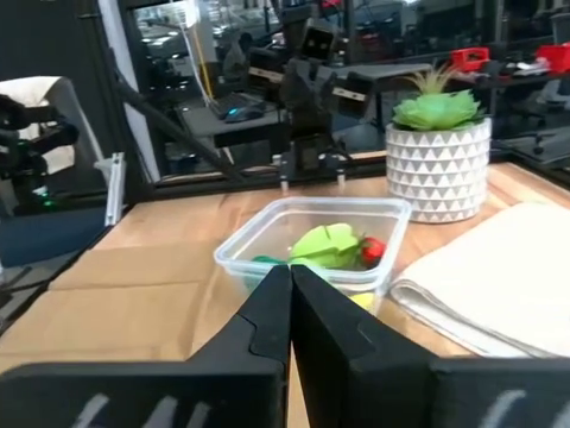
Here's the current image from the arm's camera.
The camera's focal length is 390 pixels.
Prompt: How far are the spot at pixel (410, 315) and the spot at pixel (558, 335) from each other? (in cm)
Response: 11.0 centimeters

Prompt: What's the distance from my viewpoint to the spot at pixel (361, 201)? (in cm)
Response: 45.8 centimeters

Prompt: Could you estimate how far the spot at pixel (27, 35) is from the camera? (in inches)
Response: 107.9 inches

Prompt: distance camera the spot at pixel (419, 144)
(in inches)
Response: 19.9 inches

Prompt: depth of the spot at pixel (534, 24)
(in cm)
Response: 356.0 centimeters

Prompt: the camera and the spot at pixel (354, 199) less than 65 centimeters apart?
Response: yes

